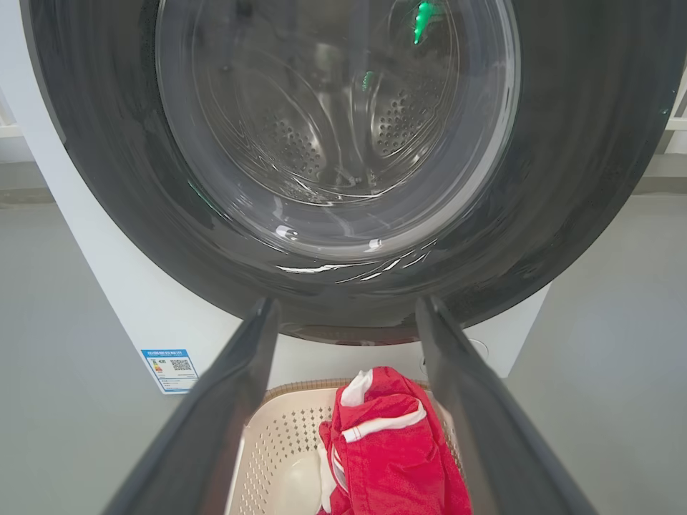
1. How much extra distance from the camera does the spot at pixel <678, 330> have compared with the spot at pixel <317, 172> in mm? Roughly is fine. Answer in JSON.
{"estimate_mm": 276}
2. Camera distance of the spot at pixel <426, 423> in mm? Roughly is fine. Answer in JSON.
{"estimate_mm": 421}
3. Estimate the distance between the camera and the spot at pixel <386, 174>. [mm] Roughly is fine. Answer in JSON.
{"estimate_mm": 408}
4. the spot at pixel <638, 427> or the spot at pixel <50, 357> nearer to camera
Answer in JSON.
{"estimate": "spot at pixel <638, 427>"}
5. Based on this photo, what's the distance between the spot at pixel <341, 327> and the spot at pixel <638, 427> in mm? Roughly is fine. Answer in JSON.
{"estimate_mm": 527}
6. What is the distance between the camera and the spot at pixel <341, 327> in mm? Roughly is fine. Answer in JSON.
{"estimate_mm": 422}
7. Now find how far the spot at pixel <426, 423> is from the spot at pixel <50, 357>. [mm] Roughly is fine. Answer in JSON.
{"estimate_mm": 744}
